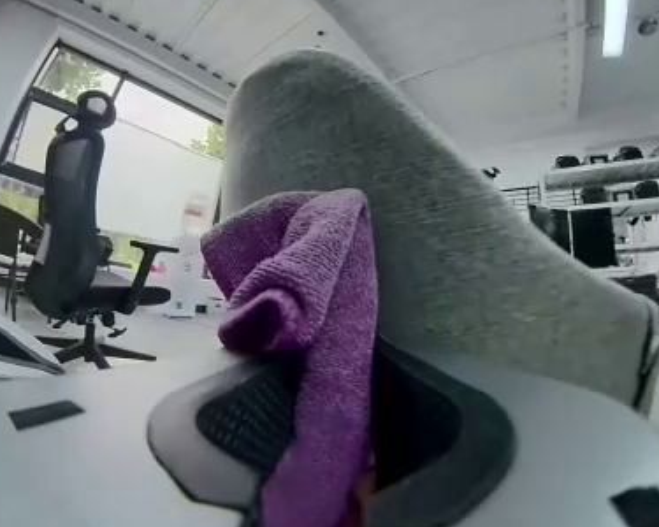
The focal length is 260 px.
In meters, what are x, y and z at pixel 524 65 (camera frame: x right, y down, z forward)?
(2.161, -2.044, 1.951)

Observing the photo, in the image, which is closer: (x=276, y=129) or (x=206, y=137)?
(x=276, y=129)

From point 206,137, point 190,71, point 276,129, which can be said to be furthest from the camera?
point 206,137

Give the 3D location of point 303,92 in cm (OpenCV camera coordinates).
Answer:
(-1.6, -9.7, 13.0)

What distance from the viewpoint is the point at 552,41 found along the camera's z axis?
1520 mm

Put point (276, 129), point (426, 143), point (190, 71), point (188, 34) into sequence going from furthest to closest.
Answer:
point (190, 71) > point (188, 34) > point (276, 129) > point (426, 143)

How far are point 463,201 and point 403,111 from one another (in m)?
0.05

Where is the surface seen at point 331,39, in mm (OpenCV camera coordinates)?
(4, -2255, 2091)

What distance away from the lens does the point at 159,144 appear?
2.94 meters

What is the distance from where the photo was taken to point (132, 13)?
1.64 m

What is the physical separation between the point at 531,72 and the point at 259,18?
3058 millimetres

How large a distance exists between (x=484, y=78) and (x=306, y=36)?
2095mm

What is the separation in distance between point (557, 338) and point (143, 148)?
13.008 feet

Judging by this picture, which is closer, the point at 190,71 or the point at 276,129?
the point at 276,129

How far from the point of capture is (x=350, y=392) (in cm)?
8.8

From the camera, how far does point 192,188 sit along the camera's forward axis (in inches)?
133.20

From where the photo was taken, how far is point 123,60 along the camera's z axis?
2.06 m

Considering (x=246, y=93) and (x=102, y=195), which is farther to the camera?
(x=102, y=195)

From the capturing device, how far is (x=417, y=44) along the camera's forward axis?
2025 mm

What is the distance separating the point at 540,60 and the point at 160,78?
4474 millimetres

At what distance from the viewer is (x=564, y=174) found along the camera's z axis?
220.6cm

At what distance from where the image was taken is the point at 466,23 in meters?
1.64
